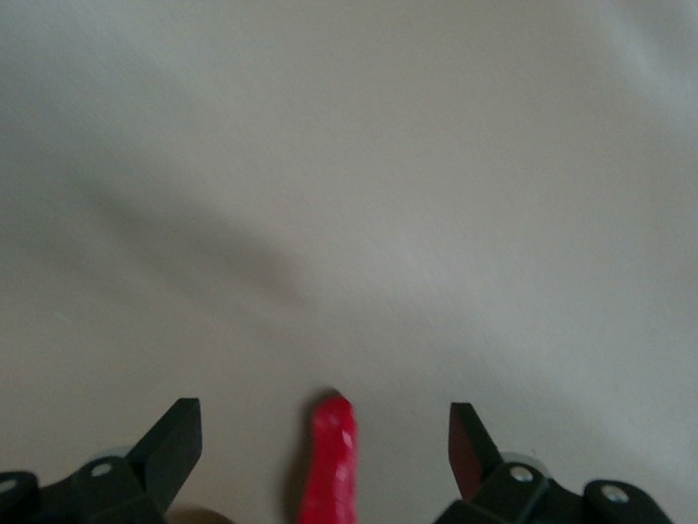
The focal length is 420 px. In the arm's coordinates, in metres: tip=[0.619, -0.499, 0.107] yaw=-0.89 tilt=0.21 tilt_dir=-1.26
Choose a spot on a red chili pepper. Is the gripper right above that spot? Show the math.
Red chili pepper: pixel (328, 502)
Spot straight below the gripper: (302, 338)
Offset right in the image ≈ 0.010 m
Offset up in the image ≈ -0.098 m
Image right, in the arm's axes = (cos(yaw), sin(yaw)) = (cos(-0.89), sin(-0.89)) = (0.629, -0.777)
Image up, in the arm's axes = (-sin(yaw), cos(yaw)) = (0.777, 0.629)
Move = offset right × image right + offset up × image up = 0.010 × (0.629, -0.777) + (-0.098) × (0.777, 0.629) = (-0.070, -0.069) m
New position = tip + move = (0.619, -0.499) + (-0.070, -0.069) = (0.549, -0.568) m
Length of the move = √((-0.070)² + (-0.069)²) = 0.098 m
Lined up (within 0.02 m)? 0.098 ≥ 0.02, so no
